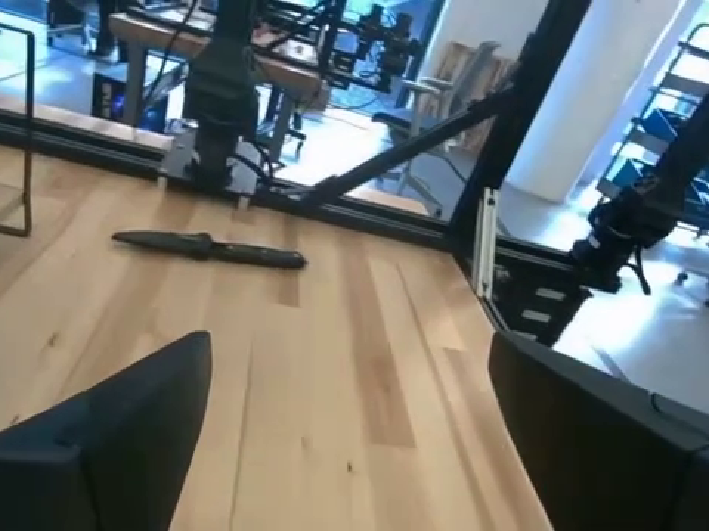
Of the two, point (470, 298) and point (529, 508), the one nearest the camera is point (529, 508).
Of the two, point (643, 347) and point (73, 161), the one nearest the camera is point (73, 161).
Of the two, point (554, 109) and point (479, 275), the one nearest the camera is point (479, 275).
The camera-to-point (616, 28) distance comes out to 3.536 m.
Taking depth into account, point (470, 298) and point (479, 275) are 0.043 m apart.
